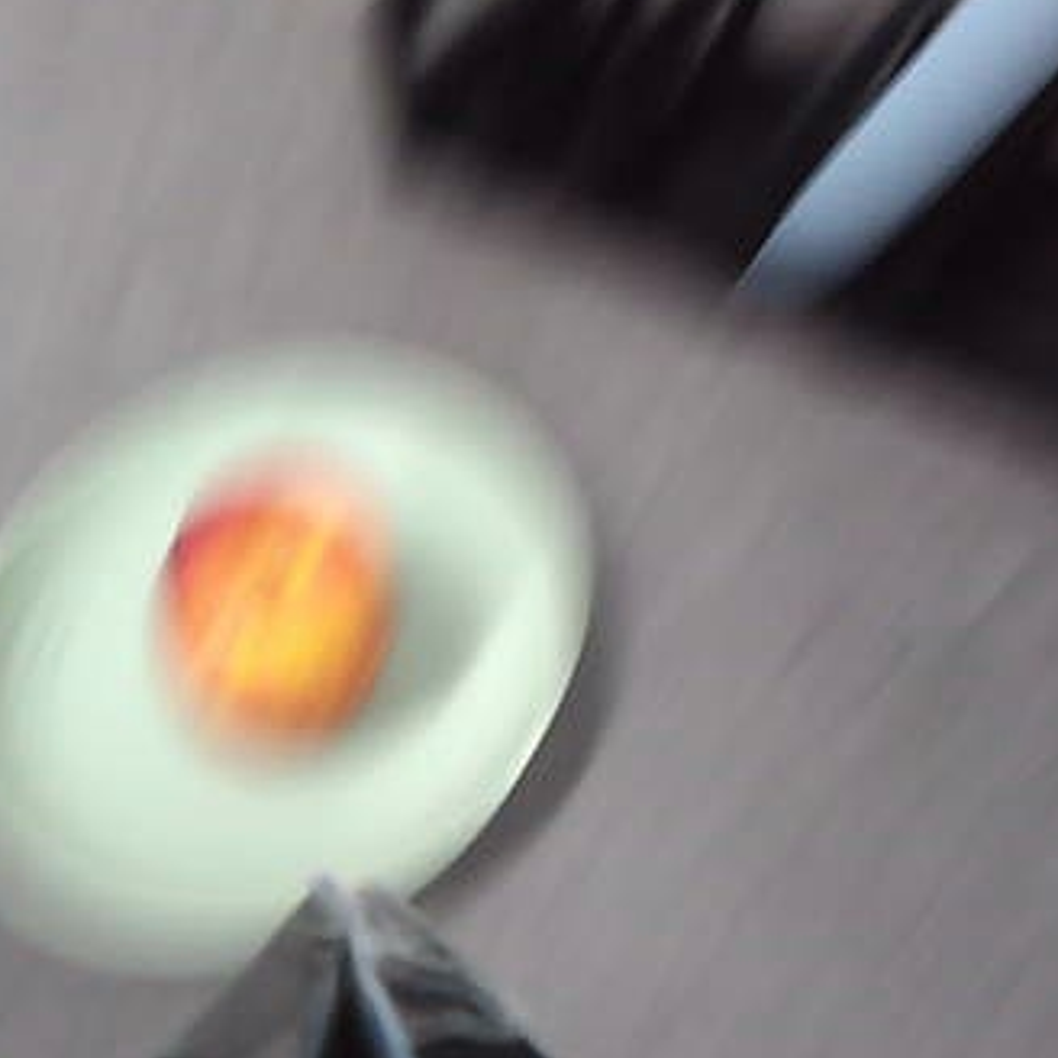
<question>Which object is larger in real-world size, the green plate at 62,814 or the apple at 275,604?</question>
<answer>the green plate</answer>
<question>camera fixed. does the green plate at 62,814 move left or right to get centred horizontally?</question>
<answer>right</answer>
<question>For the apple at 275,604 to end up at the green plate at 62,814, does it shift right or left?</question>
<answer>left</answer>
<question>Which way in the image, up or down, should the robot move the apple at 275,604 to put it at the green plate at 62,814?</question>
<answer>down</answer>
